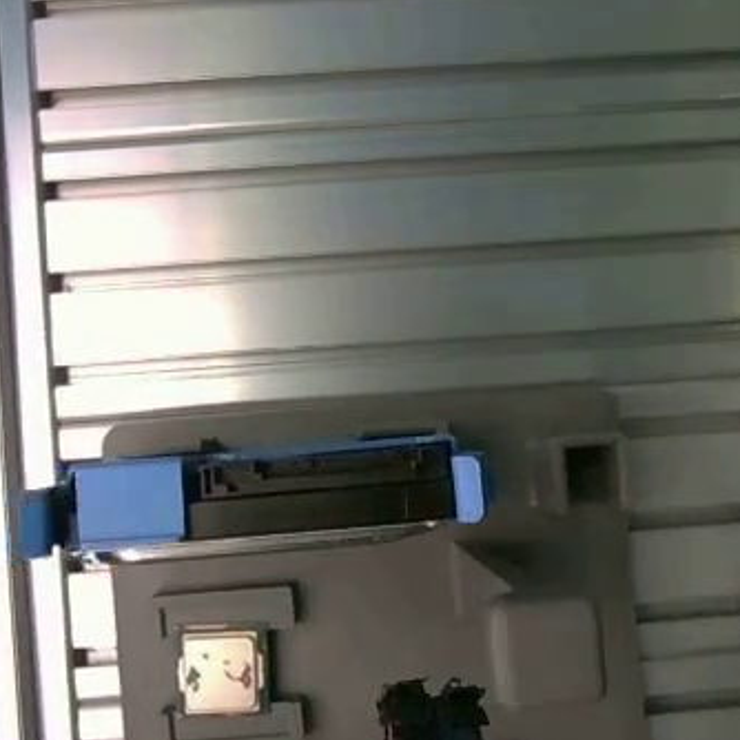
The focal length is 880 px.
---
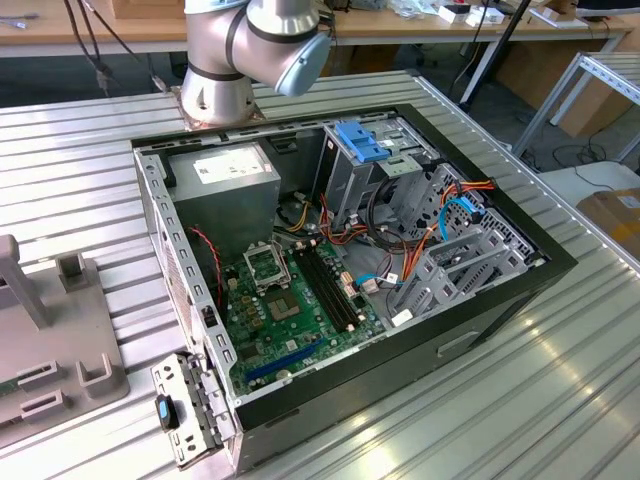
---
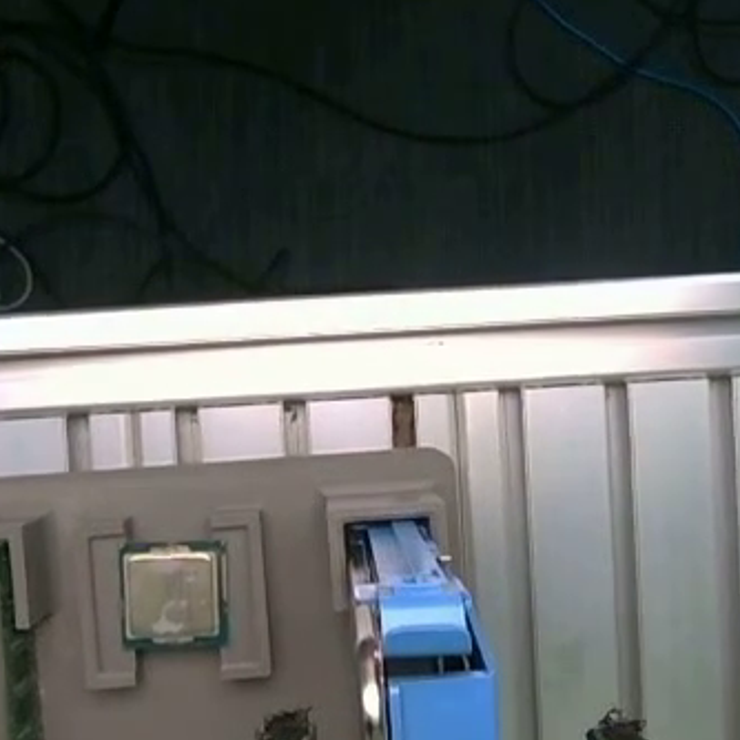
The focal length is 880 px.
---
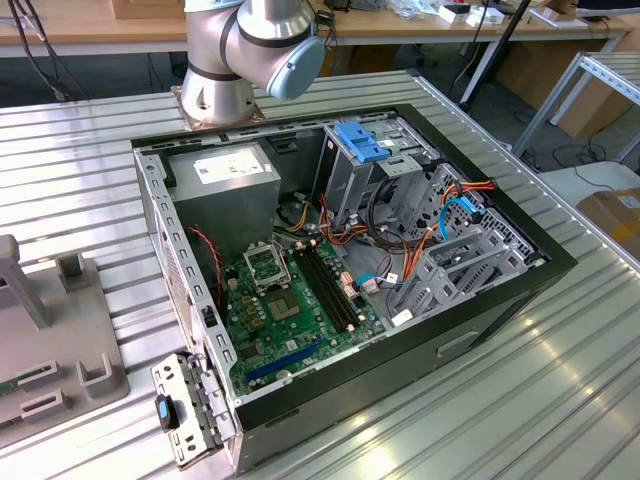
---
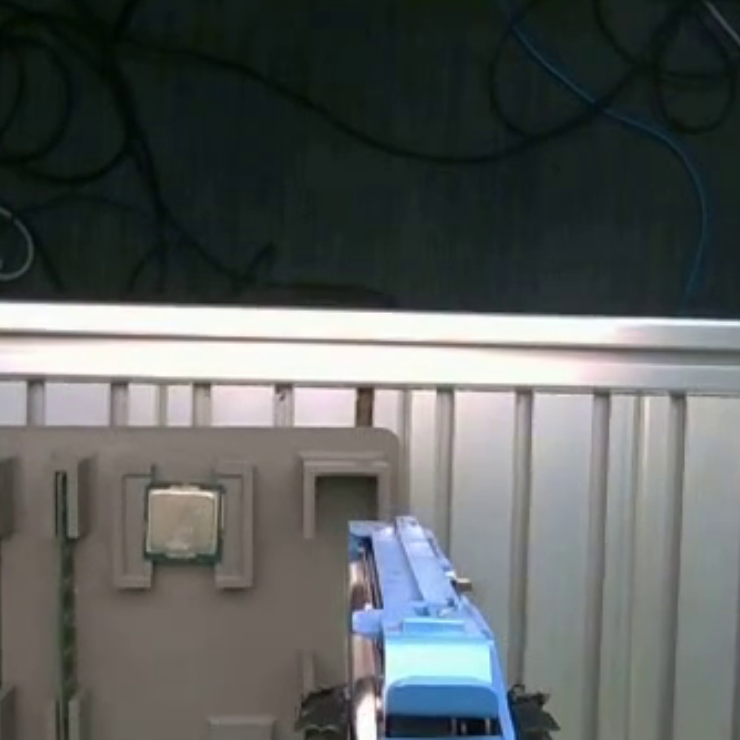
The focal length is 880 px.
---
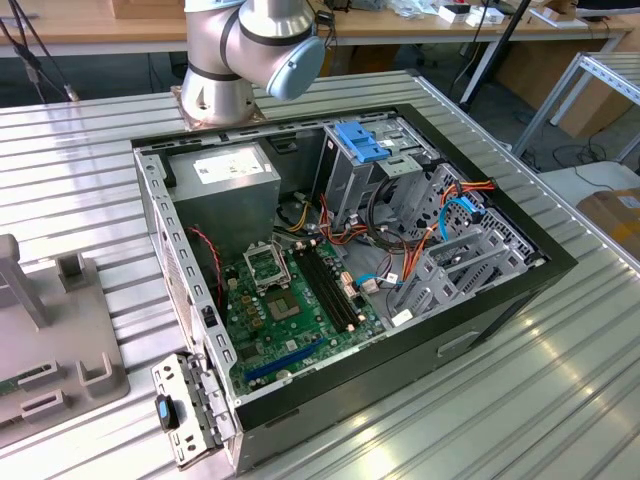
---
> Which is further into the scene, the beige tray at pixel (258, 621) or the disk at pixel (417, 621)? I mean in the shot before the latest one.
the beige tray
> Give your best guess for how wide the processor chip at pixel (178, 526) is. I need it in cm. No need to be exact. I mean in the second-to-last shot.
4 centimeters
